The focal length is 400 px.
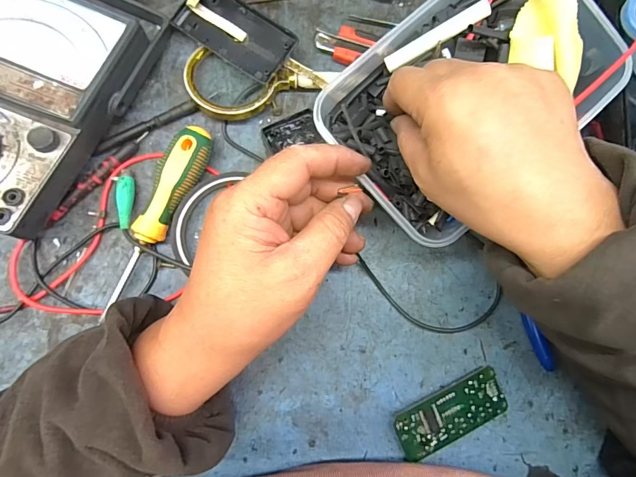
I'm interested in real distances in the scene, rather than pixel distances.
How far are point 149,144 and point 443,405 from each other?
296mm

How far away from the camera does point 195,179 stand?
0.984 feet

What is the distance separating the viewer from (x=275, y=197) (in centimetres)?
21.5

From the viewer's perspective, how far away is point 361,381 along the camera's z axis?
31.1cm

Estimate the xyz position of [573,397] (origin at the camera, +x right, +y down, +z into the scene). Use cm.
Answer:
(20.2, 12.4, 31.5)

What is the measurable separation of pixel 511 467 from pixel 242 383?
0.692 feet

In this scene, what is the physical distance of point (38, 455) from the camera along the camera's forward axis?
0.701ft

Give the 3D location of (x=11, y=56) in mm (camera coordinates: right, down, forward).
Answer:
(-202, -123, 277)

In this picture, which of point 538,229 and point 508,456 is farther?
point 508,456

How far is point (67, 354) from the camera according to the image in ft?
0.802

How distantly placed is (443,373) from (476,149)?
19.1 centimetres

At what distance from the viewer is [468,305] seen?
320 millimetres

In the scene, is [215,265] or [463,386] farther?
[463,386]

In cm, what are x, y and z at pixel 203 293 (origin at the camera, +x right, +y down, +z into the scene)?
(-5.8, 2.7, 22.0)

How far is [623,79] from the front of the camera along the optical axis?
0.252 metres

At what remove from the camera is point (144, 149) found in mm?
319

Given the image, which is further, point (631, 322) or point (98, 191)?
point (98, 191)

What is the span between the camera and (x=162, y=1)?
1.082 ft

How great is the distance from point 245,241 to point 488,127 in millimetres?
136

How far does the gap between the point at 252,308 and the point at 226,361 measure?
0.117ft

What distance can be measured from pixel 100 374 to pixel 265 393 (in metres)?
0.124
